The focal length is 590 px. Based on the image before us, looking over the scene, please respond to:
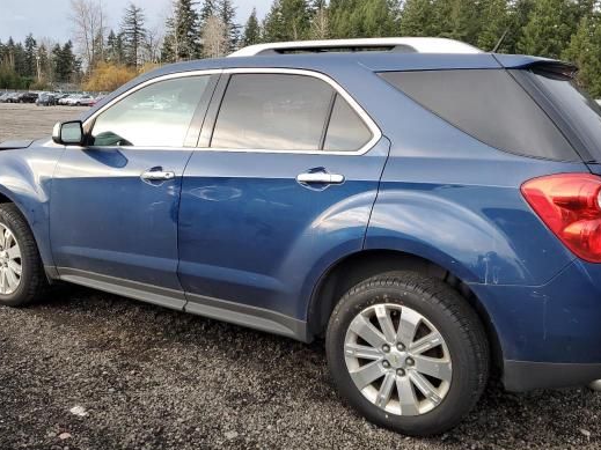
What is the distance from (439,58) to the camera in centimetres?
283

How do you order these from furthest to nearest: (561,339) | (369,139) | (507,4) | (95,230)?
1. (507,4)
2. (95,230)
3. (369,139)
4. (561,339)

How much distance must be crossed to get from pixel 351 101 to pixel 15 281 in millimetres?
2845

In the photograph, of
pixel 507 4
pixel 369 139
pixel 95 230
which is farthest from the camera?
pixel 507 4

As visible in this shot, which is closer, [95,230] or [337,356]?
[337,356]

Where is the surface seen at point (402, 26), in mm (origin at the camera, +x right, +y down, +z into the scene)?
(12946, -25262, 74857)

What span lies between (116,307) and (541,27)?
2439 inches

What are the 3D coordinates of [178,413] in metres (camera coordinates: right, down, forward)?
(-0.61, 0.94, 2.91)

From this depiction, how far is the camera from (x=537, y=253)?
7.74 ft

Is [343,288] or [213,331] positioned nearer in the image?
[343,288]

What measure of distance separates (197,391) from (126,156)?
4.89ft

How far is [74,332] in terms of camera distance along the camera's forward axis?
3.90 meters

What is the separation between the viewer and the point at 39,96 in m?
68.8

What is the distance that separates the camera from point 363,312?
2741mm

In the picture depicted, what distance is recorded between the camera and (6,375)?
128 inches

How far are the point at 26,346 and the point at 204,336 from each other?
1092mm

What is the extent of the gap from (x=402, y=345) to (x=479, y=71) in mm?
1300

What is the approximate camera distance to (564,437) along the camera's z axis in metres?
2.76

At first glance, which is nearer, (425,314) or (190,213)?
(425,314)

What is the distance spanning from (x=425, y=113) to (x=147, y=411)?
1986mm

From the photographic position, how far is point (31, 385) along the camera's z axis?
3150 mm

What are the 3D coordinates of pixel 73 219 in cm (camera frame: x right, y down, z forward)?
(-147, -4, 383)

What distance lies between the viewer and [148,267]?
3.52m
